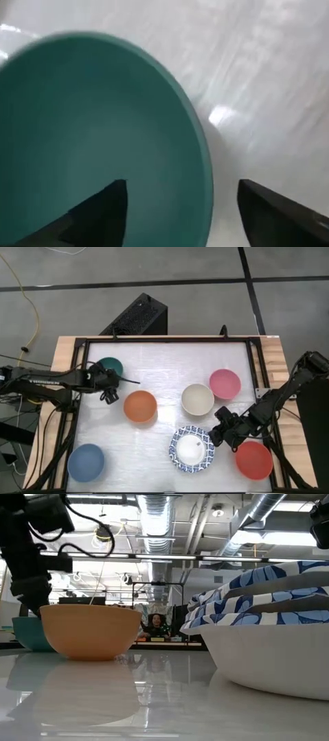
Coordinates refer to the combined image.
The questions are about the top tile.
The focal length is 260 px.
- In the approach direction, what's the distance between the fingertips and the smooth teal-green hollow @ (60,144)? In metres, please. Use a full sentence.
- Along where the gripper points, the separation between its tips and the smooth teal-green hollow @ (60,144) is 0.090 metres.
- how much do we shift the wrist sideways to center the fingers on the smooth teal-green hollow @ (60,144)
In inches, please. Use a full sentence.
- The TCP must translate sideways to align with the smooth teal-green hollow @ (60,144), by 3.3 inches to the left.
